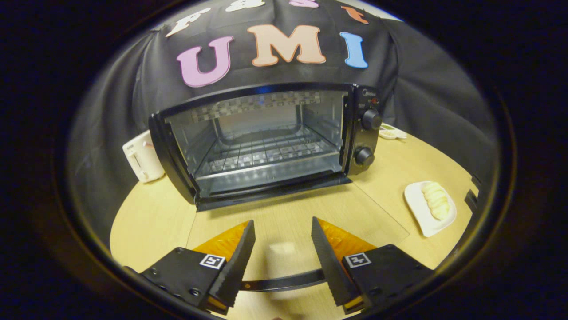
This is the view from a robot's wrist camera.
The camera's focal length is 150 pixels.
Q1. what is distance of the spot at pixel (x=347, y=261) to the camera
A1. That's 6 cm.

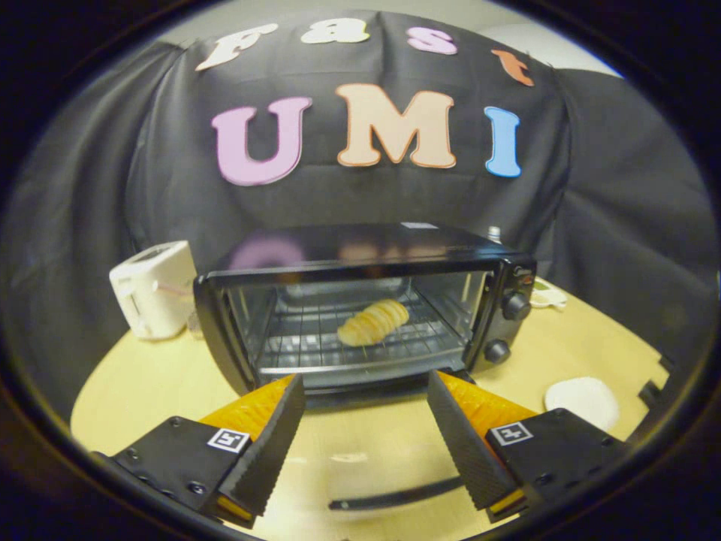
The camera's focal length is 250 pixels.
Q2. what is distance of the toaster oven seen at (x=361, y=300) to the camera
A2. That's 42 cm.

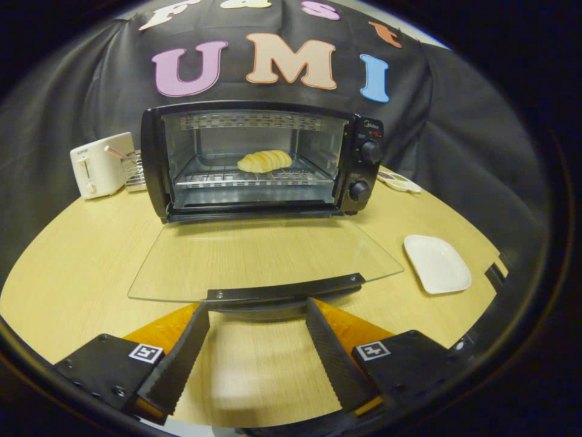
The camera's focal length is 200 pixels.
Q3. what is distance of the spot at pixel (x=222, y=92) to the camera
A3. That's 54 cm.

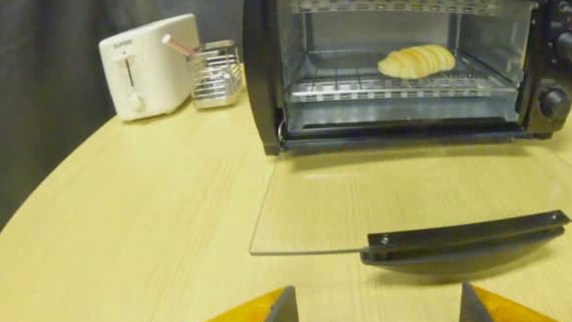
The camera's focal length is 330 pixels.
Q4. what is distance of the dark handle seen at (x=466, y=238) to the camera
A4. That's 17 cm.

